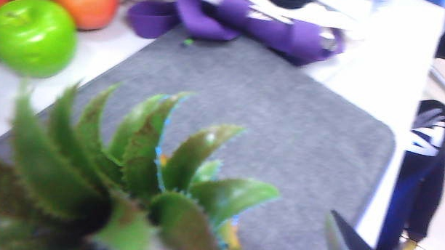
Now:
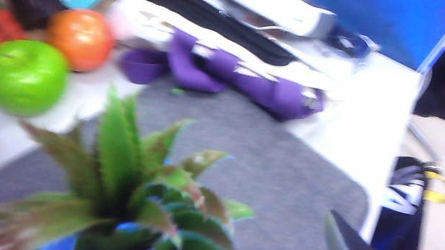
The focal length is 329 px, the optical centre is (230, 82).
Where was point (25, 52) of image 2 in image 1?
[27, 11]
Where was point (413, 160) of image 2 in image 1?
[436, 103]
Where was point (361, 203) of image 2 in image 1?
[387, 142]
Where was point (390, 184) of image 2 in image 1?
[413, 128]
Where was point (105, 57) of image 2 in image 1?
[113, 12]
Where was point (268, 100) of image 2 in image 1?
[284, 44]
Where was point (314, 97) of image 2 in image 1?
[333, 37]
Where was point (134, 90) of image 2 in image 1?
[144, 45]
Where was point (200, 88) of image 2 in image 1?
[211, 36]
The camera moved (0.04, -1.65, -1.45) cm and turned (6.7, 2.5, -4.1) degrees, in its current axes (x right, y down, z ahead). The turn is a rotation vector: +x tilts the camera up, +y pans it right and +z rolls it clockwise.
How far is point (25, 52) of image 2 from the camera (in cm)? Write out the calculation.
In image 1: (27, 11)
Lens distortion: small
With the camera's turn undone = (27, 11) rotated by (-6.7, -2.5, 4.1) degrees = (16, 34)
Disparity in y = 34 - 52 = -18 px
Pixels from centre = 34 - 82 = -48 px
Depth = (focal length * move down - pixels from centre * move ahead) / disparity = (329 * (-1.65) - (-48) * (-1.45)) / (-18) = (-542.85 - 69.6) / (-18) = -612.45 / (-18) = 34.0 cm
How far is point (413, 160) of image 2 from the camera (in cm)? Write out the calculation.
In image 1: (436, 103)
Lens distortion: small
With the camera's turn undone = (436, 103) rotated by (-6.7, -2.5, 4.1) degrees = (416, 155)
Disparity in y = 155 - 160 = -5 px, too small to triangulate
Depth by eye ~ 90.1 cm
